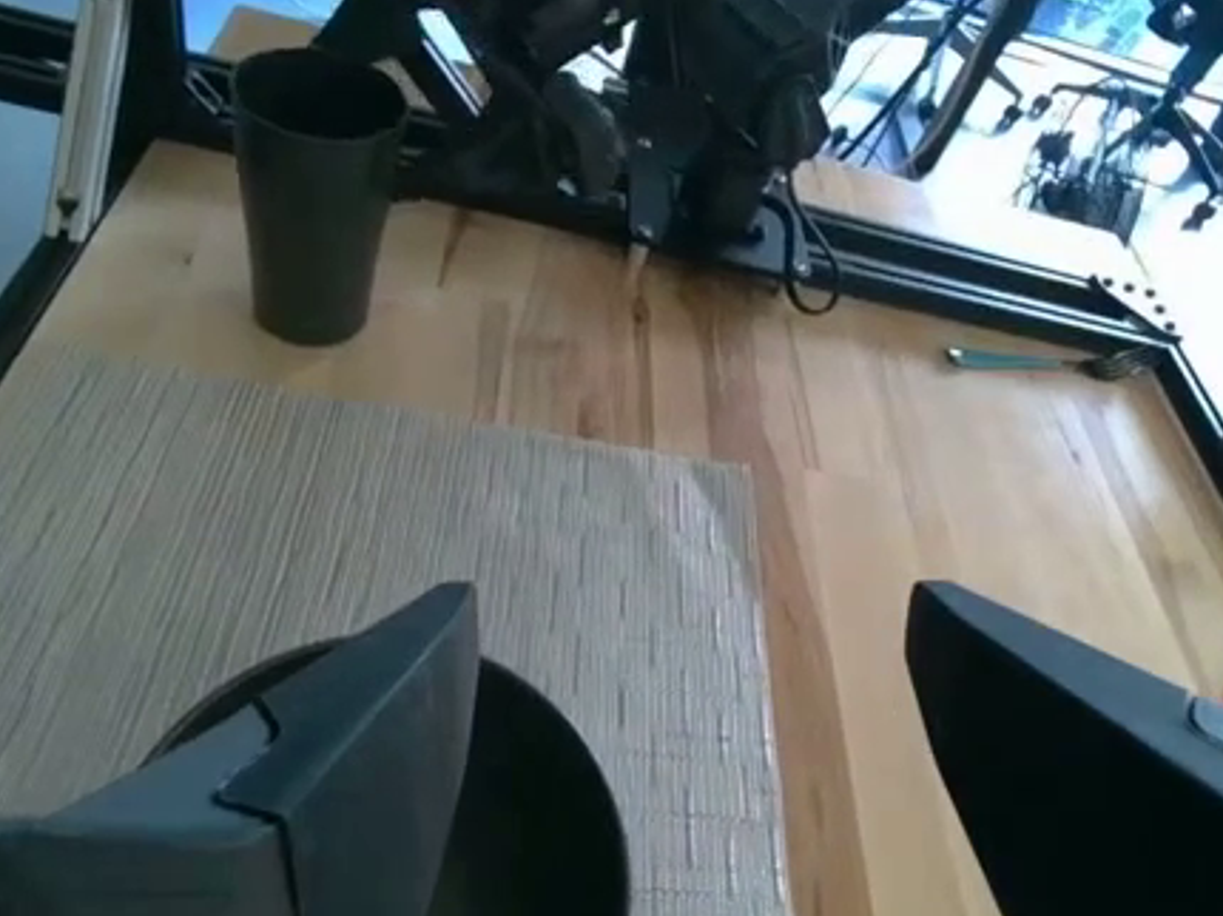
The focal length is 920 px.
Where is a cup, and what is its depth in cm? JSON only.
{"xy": [322, 189], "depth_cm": 42.8}
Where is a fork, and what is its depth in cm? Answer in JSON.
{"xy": [1059, 359], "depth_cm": 68.7}
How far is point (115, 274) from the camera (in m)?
0.489
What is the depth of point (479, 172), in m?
0.435
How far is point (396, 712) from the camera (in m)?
0.076
